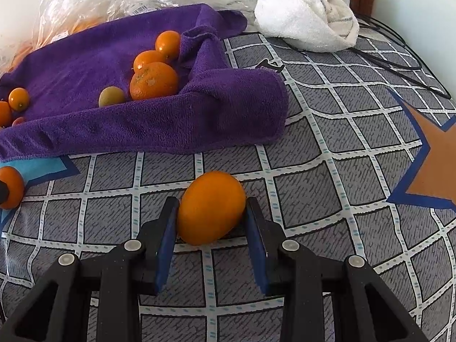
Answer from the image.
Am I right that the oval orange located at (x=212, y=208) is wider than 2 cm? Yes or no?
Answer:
Yes.
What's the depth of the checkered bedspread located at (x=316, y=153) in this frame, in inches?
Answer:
Looks like 5.3 in.
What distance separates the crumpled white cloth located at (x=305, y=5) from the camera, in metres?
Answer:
0.181 m, roughly.
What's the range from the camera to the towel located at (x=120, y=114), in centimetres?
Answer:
Estimated at 14.0 cm.
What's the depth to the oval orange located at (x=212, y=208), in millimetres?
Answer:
I'd estimate 101 mm.
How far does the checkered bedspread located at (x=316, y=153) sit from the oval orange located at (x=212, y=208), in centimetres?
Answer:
Just about 7.9 cm.
